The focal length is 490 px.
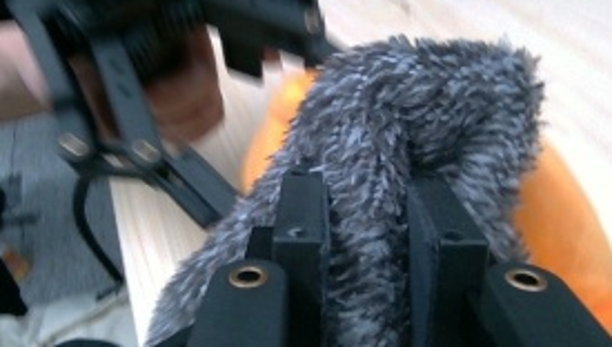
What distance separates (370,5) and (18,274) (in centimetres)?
111.3

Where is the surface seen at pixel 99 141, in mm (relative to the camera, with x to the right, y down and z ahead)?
(-65, -10, 153)

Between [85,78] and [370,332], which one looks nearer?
[370,332]

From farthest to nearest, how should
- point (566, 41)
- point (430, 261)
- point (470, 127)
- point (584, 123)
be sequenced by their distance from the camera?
1. point (566, 41)
2. point (584, 123)
3. point (470, 127)
4. point (430, 261)

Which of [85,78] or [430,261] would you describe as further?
[85,78]

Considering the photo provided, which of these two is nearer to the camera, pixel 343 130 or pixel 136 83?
pixel 343 130

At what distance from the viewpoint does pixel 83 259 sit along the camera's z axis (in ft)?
3.830

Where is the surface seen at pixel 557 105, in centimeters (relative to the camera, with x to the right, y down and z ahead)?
(15.3, -4.1, 29.0)

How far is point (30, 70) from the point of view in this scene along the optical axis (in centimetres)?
25.1

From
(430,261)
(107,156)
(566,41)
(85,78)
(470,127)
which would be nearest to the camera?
(430,261)

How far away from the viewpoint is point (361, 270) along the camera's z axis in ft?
0.267

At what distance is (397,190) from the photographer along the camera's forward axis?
0.281 ft

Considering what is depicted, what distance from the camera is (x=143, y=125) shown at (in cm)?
15.1

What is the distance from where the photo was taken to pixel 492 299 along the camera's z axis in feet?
0.209

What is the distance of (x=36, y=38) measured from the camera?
160mm

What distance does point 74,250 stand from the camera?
1195 millimetres

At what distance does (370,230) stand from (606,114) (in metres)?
0.259

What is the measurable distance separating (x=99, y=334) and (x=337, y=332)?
333 millimetres

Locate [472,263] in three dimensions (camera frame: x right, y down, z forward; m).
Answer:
(0.024, 0.013, 0.069)

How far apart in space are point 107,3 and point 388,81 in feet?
0.412

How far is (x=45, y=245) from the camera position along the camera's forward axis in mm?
1219

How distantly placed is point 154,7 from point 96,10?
0.070 feet
